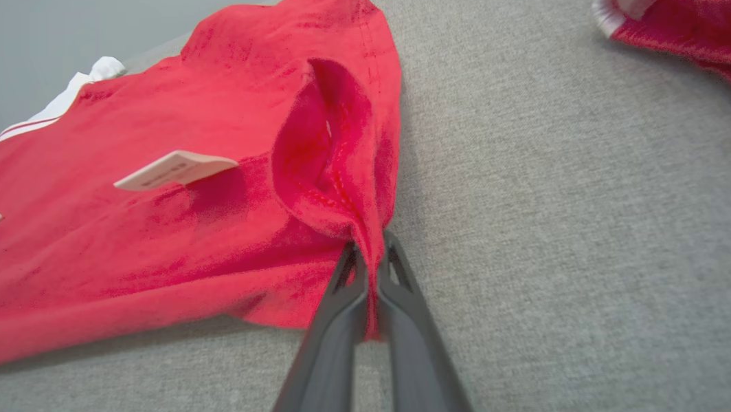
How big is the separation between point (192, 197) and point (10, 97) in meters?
0.991

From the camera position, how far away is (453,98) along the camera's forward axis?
162mm

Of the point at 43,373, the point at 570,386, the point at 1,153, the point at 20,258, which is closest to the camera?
the point at 570,386

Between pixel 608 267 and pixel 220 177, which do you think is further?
pixel 220 177

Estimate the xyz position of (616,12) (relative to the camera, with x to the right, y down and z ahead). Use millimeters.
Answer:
(107, -83, 145)

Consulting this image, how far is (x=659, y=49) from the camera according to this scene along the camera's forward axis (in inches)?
5.27

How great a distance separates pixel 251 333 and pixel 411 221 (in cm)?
7.5

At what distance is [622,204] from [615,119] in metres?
0.038

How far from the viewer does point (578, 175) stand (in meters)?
0.124

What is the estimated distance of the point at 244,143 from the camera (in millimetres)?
172

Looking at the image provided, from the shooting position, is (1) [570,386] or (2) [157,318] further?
(2) [157,318]

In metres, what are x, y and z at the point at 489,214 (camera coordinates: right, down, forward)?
(0.045, 0.003, 0.125)

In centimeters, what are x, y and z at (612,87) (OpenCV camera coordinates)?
(10.1, -4.9, 14.0)

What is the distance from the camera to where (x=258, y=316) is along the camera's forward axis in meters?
0.127

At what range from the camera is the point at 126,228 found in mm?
161

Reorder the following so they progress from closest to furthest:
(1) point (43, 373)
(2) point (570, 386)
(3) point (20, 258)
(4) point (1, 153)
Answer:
(2) point (570, 386) < (1) point (43, 373) < (3) point (20, 258) < (4) point (1, 153)

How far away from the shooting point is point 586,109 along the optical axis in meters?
0.137

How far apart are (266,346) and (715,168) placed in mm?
167

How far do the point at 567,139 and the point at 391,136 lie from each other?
2.69 inches

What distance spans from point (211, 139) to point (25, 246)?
0.425 feet

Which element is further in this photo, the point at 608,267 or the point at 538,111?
the point at 538,111

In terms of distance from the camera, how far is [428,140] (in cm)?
15.2

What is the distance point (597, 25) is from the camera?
16.3cm
